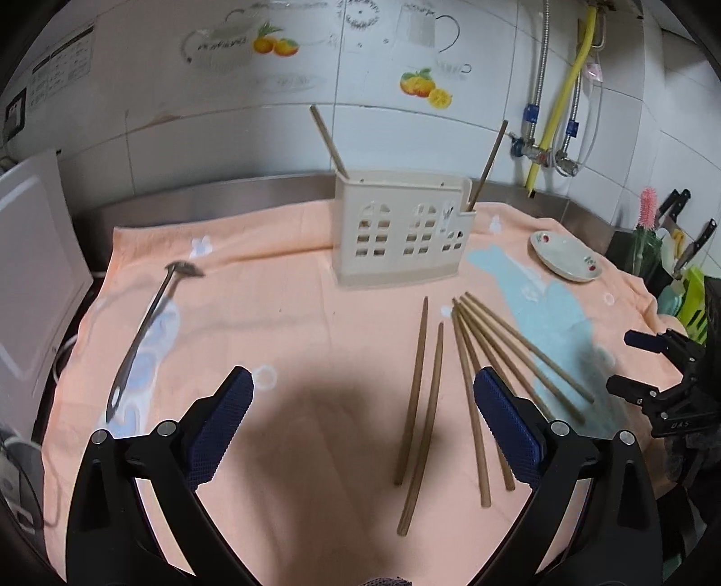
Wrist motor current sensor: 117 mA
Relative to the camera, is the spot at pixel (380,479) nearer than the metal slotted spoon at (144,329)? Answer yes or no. yes
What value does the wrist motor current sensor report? 117 mA
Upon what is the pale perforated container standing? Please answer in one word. Cloth
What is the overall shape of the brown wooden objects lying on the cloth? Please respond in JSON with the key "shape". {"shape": "long, thin and straight"}
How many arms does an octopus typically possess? Eight arms
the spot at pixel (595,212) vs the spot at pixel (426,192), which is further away spot at pixel (595,212)
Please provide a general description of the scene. The photo shows a kitchen counter covered with a peach cloth, on which lie several brown sticks, a metal utensil with a long handle, a dish and a pale perforated container. Behind the counter is a white tiled wall with printed fruit and jugs, along with hoses and pipes on the right. Black gripper parts are visible in the foreground.
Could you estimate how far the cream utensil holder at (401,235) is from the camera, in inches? 13.0
